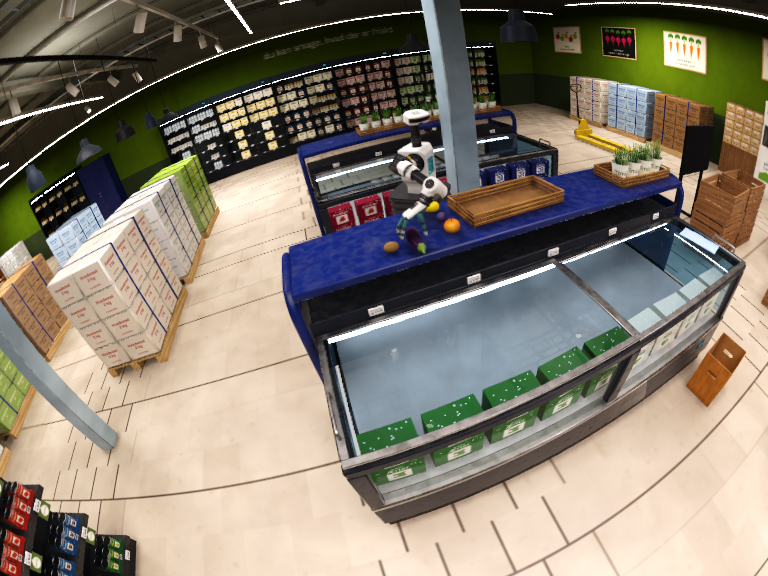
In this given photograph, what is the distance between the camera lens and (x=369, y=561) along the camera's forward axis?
4.491 feet

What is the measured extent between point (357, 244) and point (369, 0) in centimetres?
940.8

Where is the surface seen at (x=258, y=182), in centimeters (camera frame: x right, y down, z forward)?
(-277.3, -233.1, 698.6)

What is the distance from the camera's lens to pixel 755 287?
204.1 cm

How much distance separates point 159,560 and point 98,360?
9.045ft

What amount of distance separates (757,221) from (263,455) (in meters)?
6.726

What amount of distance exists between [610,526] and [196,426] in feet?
9.238

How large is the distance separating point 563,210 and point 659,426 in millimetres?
1506

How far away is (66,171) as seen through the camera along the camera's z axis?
689.2cm

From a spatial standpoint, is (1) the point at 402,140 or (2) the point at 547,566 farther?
(1) the point at 402,140

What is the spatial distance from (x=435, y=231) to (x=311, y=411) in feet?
4.869

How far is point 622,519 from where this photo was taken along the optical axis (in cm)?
120.8

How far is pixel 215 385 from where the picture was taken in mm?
2527

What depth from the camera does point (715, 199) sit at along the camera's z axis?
220.0cm

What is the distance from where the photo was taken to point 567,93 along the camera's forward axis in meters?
8.252

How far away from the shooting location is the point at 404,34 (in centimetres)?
785.0

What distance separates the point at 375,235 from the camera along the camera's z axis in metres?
1.623

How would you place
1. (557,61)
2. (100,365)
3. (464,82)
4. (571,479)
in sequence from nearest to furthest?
(571,479) → (464,82) → (100,365) → (557,61)

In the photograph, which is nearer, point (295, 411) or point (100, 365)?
point (295, 411)

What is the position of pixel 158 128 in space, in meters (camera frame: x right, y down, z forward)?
(-5.831, -4.125, 6.854)

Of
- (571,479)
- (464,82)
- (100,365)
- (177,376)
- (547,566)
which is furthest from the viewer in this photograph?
(100,365)

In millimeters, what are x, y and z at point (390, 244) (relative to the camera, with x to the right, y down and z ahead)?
(28, -184, 1445)

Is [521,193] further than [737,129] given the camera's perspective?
No
